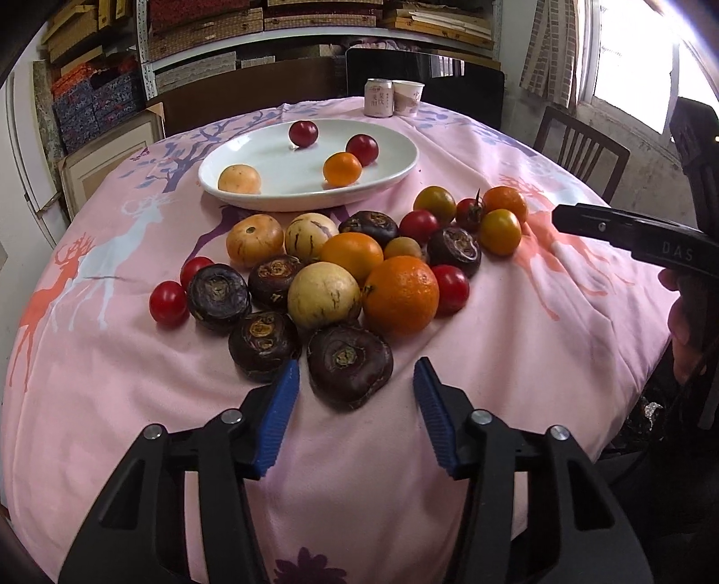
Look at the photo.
Report the point-to-point distance between the white oval ceramic plate located at column 252, row 147 and the small orange tangerine located at column 342, row 168. Give it in centimeters. 18.5 centimetres
Report the point-to-point distance between the dark purple wrinkled fruit located at column 348, row 366 and the pale tan round fruit located at column 238, row 179. Give it in centimeters. 20.2 centimetres
Report the point-to-point distance between the round table located at column 517, row 359 and point column 228, row 370. Give it in centimeters. 16.5 centimetres
Report the point-to-point distance between point column 243, row 231 and point column 308, row 60. Give it in centimeters. 125.7 centimetres
Report the point-to-point distance between point column 193, row 268 and point column 445, row 358. Give it in centimeters. 16.9 centimetres
